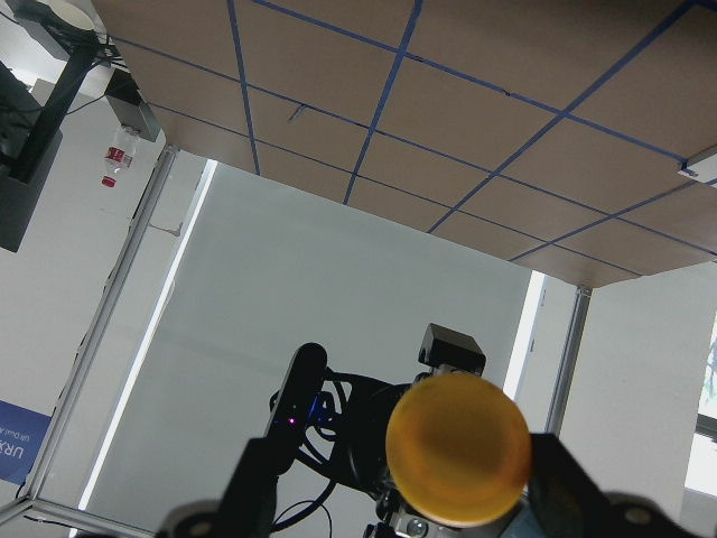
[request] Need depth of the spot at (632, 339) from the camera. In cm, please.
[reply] Approximately 259.2 cm
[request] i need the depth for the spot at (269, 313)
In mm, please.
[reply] Approximately 2378 mm
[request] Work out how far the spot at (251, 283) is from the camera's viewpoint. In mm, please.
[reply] Approximately 2388 mm
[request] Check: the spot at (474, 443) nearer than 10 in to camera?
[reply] Yep
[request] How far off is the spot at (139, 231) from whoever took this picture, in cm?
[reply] Approximately 126.2 cm
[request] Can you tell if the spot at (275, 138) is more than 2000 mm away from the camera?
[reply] Nope
